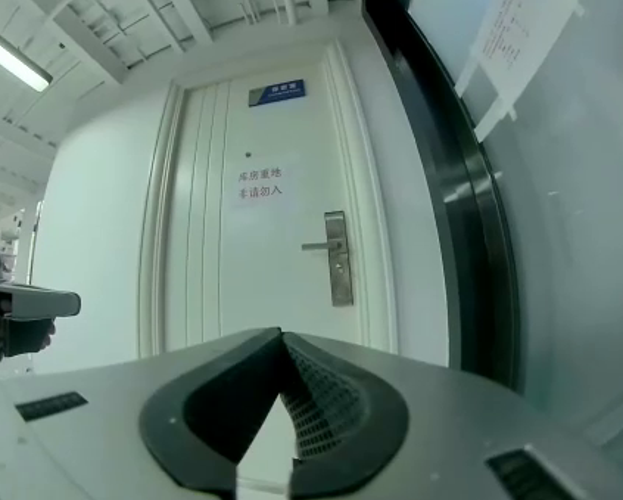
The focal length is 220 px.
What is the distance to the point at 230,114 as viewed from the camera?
3.114ft

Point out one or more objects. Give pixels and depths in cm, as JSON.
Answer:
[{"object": "small blue plate", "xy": [283, 93], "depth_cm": 92.6}]

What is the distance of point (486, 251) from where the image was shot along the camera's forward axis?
64.7 cm

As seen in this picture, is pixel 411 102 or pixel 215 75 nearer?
pixel 411 102

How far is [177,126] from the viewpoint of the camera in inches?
37.71

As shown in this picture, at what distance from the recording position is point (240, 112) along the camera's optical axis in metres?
0.94

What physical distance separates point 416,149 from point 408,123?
13.3 cm

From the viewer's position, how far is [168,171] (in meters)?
0.92

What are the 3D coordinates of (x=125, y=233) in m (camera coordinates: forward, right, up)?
(0.881, -0.912, 0.058)

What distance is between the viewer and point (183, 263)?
874 millimetres

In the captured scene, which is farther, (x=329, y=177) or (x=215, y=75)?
(x=215, y=75)

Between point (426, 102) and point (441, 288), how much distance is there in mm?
716

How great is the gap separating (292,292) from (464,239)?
61.8 cm

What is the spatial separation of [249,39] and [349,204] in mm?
1257

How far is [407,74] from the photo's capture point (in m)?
0.77

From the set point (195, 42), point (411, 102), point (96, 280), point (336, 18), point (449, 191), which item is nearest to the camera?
point (449, 191)

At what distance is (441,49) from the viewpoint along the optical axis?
0.60 meters

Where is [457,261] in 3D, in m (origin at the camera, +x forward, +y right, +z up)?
(0.663, 0.470, -0.046)
